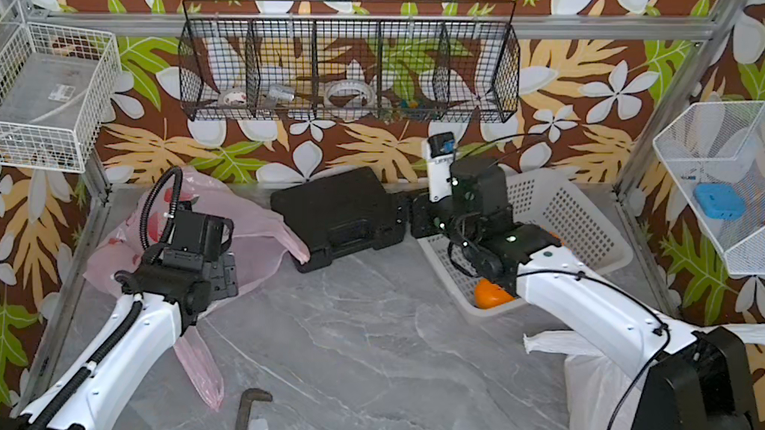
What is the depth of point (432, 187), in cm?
76.9
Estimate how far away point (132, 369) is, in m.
0.519
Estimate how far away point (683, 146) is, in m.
1.066
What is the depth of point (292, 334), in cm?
100.4
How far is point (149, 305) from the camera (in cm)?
57.2
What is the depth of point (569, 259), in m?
0.605
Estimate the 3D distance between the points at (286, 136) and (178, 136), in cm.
22.9
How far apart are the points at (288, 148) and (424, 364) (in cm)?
54.4
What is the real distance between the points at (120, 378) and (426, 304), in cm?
65.7
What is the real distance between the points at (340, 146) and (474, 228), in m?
0.552
